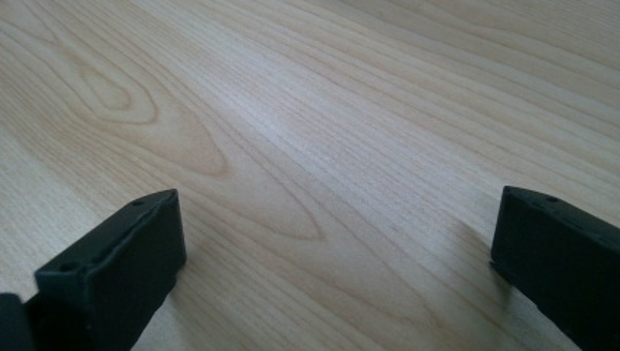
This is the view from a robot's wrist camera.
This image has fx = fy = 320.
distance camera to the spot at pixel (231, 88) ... 0.148 metres
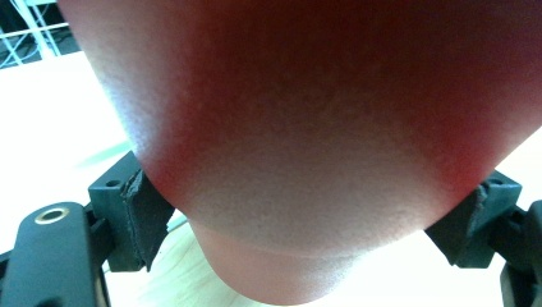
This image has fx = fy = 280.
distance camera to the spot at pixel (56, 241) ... 0.058 metres
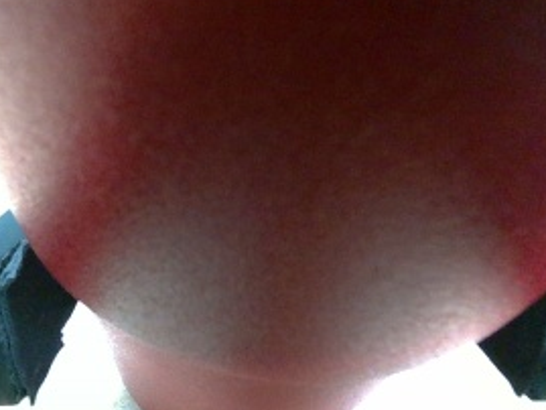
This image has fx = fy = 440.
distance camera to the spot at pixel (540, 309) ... 0.076 metres
